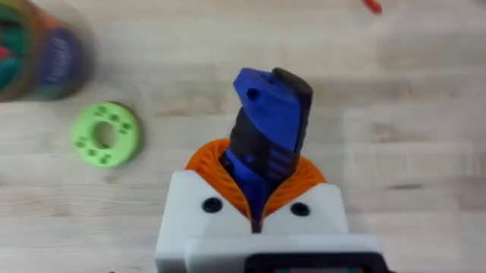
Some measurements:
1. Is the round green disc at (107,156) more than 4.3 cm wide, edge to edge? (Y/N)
Y.
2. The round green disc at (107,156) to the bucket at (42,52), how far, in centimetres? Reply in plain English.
The straight-line distance between the round green disc at (107,156) and the bucket at (42,52) is 15 cm.
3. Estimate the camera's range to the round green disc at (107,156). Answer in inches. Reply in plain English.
The distance from the camera to the round green disc at (107,156) is 15 in.
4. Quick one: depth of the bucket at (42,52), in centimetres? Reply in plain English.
From the lens, the bucket at (42,52) is about 30 cm away.
